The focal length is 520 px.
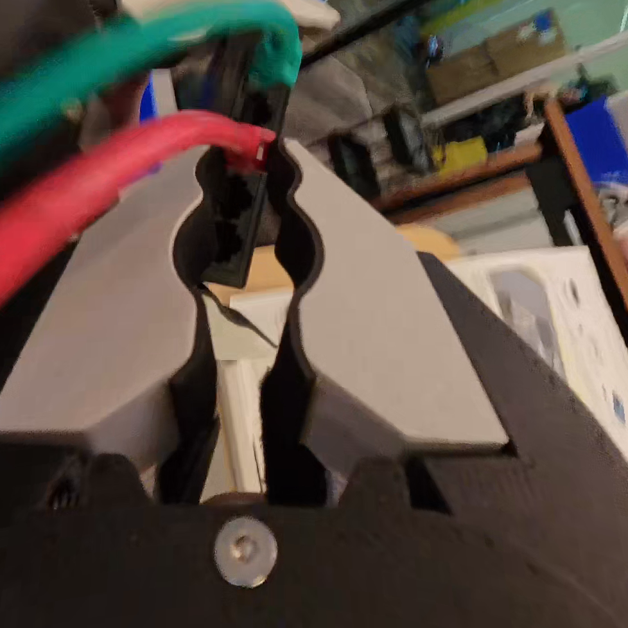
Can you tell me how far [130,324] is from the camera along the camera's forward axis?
0.254 feet

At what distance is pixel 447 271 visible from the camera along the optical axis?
9.4cm

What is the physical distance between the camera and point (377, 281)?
9.0cm

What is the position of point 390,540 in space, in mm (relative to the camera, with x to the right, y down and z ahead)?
(7, 21, 59)

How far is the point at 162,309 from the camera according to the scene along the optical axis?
80mm

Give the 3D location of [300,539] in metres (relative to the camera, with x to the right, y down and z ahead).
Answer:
(-0.002, 0.021, 0.057)

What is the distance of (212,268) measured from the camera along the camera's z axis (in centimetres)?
16.5

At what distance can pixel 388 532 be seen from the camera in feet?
0.194

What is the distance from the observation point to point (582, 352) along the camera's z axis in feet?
1.771

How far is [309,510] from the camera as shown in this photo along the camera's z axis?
0.059 metres

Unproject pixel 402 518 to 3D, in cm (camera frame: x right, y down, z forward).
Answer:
(0.8, 1.9, 6.0)

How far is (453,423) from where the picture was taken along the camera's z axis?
74 mm
